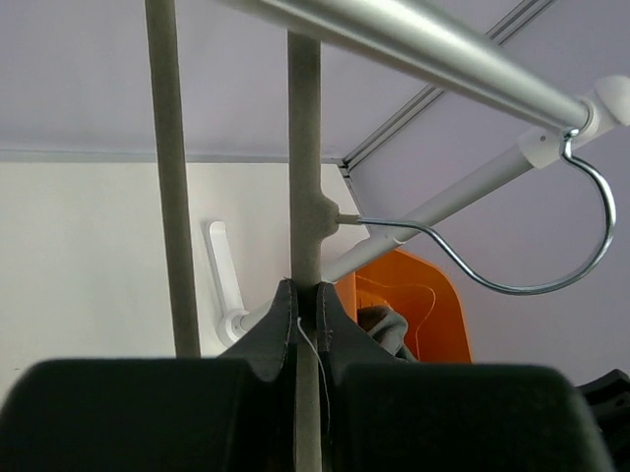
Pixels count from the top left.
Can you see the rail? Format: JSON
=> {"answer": true}
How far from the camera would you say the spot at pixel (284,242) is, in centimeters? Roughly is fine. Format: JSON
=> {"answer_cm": 75}
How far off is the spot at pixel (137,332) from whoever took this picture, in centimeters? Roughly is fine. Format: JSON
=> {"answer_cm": 51}
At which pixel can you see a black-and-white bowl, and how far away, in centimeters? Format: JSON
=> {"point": null, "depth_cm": null}
